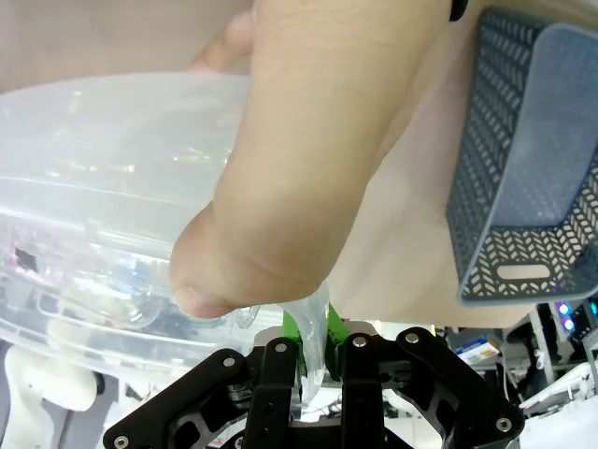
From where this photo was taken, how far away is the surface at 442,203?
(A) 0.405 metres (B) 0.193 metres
(A)

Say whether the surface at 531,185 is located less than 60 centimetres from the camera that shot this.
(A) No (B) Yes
(B)

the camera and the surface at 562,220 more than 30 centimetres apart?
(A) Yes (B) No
(A)

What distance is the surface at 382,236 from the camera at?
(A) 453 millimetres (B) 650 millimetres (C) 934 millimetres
(A)

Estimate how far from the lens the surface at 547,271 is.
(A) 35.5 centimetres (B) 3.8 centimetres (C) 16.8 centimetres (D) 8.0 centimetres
(A)

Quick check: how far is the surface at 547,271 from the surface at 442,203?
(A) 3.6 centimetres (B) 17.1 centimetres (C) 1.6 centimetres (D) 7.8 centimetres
(B)

